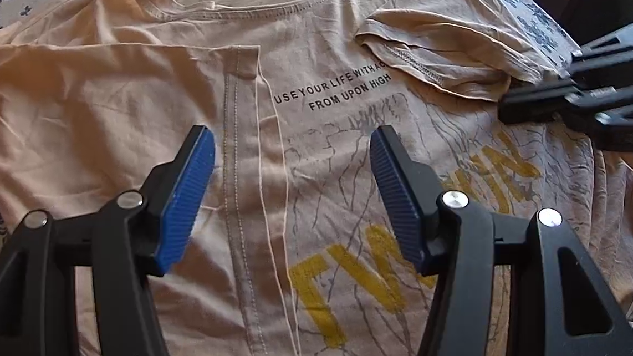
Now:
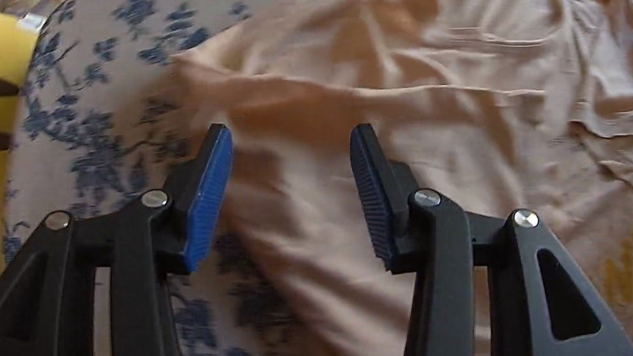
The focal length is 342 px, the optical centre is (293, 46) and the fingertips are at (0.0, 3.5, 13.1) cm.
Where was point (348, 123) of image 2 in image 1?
[50, 75]
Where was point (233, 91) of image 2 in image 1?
out of view
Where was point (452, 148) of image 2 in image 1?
[139, 97]
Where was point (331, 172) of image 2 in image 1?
[39, 113]
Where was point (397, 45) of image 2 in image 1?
[124, 23]
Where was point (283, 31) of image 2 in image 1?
[43, 20]
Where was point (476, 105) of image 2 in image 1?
[168, 60]
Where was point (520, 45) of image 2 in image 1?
[250, 10]
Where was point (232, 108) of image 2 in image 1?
out of view
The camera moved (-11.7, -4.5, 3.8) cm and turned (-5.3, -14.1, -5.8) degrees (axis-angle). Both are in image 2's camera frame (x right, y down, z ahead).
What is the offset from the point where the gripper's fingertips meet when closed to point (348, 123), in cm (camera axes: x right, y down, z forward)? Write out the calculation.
Same point in image 1: (50, 75)
Lens distortion: too large to triangulate
Depth: about 14.4 cm
Right of the camera: about 2.4 cm
Down from the camera: about 3.4 cm
From the fingertips = (right, down, depth) - fingertips = (2.4, 3.4, 14.4) - (0.0, 3.5, 13.1) = (2.4, -0.1, 1.3) cm
If I closed now, would that point be between the fingertips? maybe
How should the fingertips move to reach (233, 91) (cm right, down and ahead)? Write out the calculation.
Same point in image 1: out of view, so can't triangulate
Depth: about 14.8 cm
Right of the camera = (x - centre x) * depth / focal length = (233 - 293) * 14.8 / 342 = -2.6 cm
Down from the camera = (y - centre y) * depth / focal length = (91 - 46) * 14.8 / 342 = 1.9 cm
From the fingertips = (right, down, depth) - fingertips = (-2.6, 1.9, 14.8) - (0.0, 3.5, 13.1) = (-2.6, -1.6, 1.7) cm
If I closed now, would that point be between the fingertips? no
